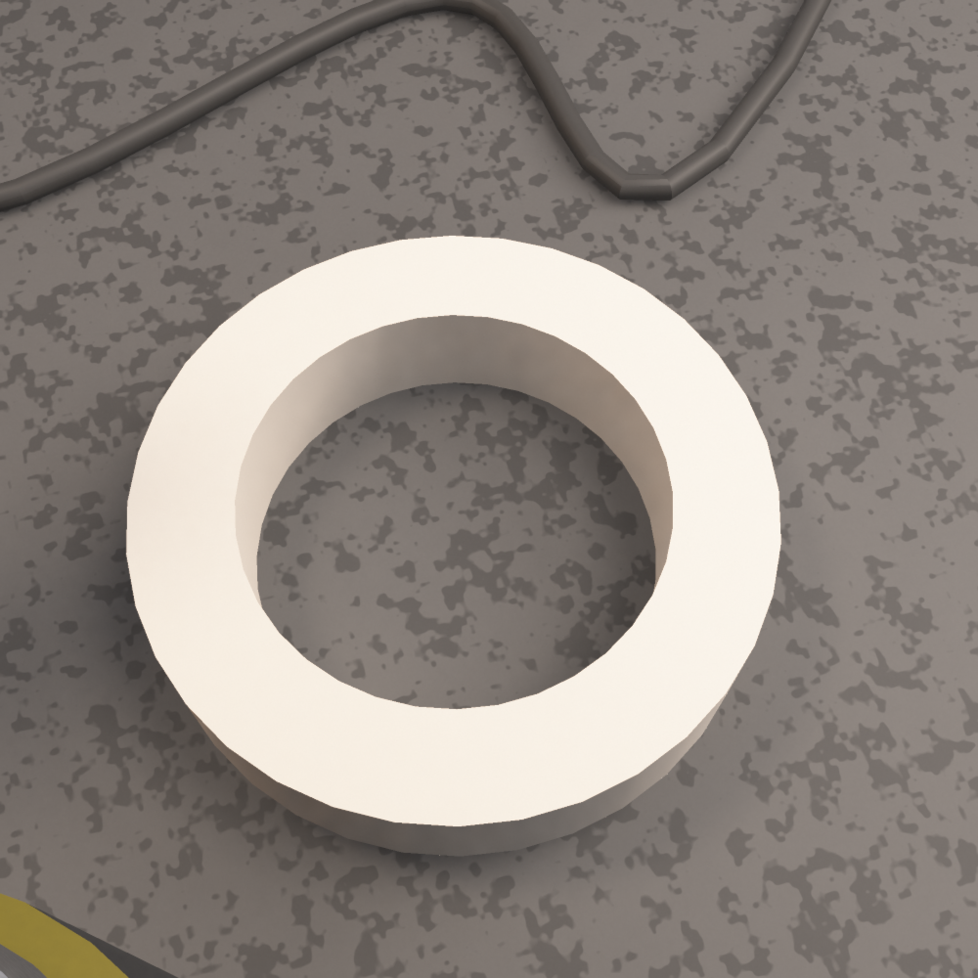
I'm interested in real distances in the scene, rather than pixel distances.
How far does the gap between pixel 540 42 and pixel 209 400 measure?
0.132m

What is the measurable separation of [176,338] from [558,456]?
0.273 feet

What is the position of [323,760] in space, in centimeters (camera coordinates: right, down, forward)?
(-2.6, 4.3, 19.7)

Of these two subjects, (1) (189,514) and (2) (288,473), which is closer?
(1) (189,514)

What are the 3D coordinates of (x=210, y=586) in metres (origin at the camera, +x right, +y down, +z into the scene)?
(-0.047, 0.016, 0.210)

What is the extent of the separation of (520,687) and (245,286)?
10.5 cm

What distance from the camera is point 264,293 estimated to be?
0.237m

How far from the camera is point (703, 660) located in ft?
0.673

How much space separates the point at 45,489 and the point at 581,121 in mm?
140

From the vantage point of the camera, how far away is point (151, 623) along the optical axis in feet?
0.680

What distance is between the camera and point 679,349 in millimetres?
232

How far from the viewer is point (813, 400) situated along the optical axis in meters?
0.256

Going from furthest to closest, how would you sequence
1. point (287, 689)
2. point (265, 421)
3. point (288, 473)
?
1. point (288, 473)
2. point (265, 421)
3. point (287, 689)

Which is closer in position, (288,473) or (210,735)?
(210,735)

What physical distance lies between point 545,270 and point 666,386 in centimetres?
3.4

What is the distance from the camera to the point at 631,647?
20.6cm

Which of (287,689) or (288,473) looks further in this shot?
(288,473)

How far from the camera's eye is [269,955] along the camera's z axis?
0.679 ft

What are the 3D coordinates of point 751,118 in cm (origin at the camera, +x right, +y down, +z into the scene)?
(5.9, -8.3, 28.3)

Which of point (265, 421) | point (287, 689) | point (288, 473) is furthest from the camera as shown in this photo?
point (288, 473)

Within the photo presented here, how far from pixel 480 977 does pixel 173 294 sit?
0.150 meters

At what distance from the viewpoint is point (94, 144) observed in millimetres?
277

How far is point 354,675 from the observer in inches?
9.00
